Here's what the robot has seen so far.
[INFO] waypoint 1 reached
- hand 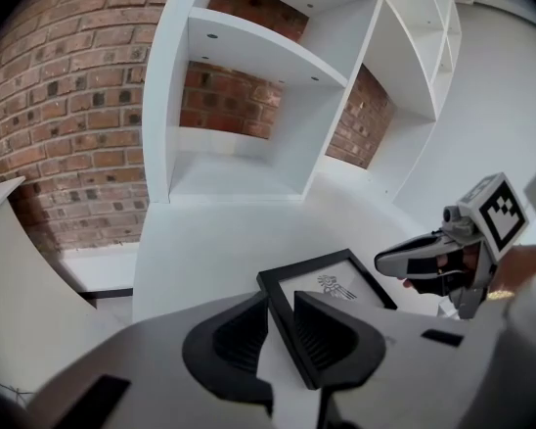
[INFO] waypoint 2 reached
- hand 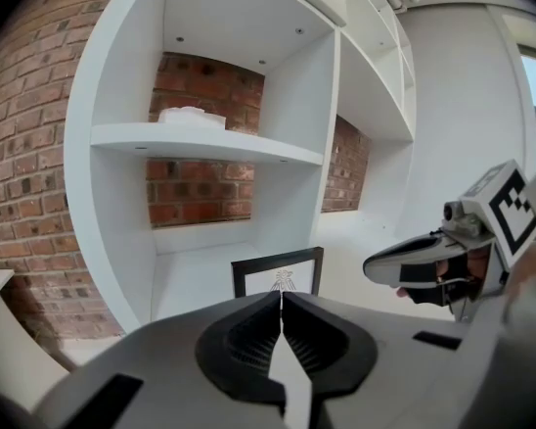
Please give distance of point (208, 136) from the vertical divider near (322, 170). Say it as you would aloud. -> fifteen centimetres
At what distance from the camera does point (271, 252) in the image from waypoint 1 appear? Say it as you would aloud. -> eighteen centimetres
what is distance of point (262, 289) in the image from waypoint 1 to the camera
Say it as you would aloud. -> thirteen centimetres
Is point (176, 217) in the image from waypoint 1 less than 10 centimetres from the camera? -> no
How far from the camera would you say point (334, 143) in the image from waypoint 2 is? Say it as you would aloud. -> sixty-six centimetres
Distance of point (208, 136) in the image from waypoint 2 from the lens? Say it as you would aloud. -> twelve centimetres
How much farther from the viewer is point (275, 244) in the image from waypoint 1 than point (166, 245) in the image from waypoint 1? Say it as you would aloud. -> five centimetres
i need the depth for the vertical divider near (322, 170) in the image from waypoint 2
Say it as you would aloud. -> twenty centimetres
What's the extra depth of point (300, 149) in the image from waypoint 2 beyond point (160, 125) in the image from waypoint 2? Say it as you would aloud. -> eight centimetres
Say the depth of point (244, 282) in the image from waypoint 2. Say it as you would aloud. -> eighteen centimetres
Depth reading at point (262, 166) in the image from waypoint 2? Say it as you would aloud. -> thirty-four centimetres
